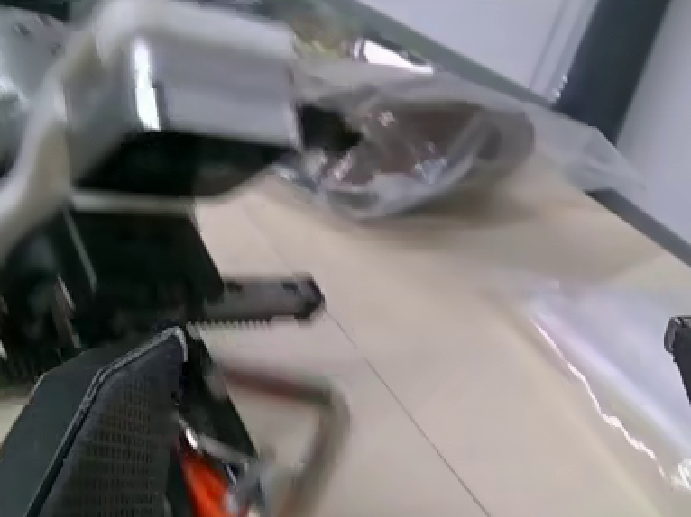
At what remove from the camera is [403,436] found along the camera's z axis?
0.344 meters

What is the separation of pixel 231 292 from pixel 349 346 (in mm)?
207

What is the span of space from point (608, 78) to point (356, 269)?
0.494m

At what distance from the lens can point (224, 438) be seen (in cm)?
16.2

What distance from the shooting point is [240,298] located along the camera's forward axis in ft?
0.663

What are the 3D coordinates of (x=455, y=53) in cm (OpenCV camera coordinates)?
(14.3, -26.5, 94.3)

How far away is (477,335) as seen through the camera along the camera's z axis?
0.443 metres

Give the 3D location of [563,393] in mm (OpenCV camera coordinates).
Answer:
(127, 79, 407)

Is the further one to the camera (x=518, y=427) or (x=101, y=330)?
(x=518, y=427)

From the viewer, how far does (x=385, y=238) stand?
21.27 inches

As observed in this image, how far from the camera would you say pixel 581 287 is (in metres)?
0.532

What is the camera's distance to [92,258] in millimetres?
166

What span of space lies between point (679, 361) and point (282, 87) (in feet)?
0.323

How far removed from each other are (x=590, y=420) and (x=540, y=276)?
0.170m

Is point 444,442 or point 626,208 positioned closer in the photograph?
point 444,442

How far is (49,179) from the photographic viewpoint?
0.168 meters

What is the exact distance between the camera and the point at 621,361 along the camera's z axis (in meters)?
0.425

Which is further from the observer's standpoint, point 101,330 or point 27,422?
point 101,330

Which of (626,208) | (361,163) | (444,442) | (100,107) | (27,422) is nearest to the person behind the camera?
(27,422)

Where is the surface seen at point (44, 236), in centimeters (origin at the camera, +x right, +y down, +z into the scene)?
(-7.3, -0.5, 17.3)

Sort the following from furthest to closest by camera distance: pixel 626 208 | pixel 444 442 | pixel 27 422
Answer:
pixel 626 208
pixel 444 442
pixel 27 422

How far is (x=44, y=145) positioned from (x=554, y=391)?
0.326m
